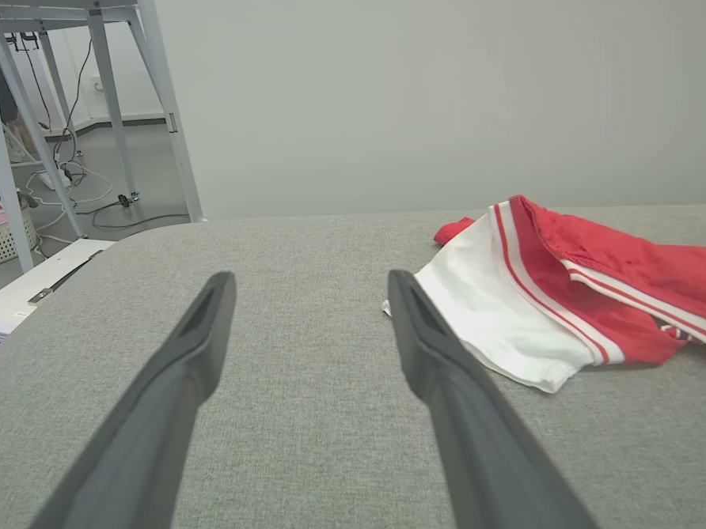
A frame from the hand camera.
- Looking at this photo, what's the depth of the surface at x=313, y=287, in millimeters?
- 346 mm
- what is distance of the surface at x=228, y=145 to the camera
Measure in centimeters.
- 68.0 cm
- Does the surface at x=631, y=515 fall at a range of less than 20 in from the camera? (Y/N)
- Y
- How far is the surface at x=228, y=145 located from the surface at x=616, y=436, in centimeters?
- 66.3 cm
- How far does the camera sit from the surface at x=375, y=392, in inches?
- 9.9 in
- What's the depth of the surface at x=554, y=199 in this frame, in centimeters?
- 72.5 cm
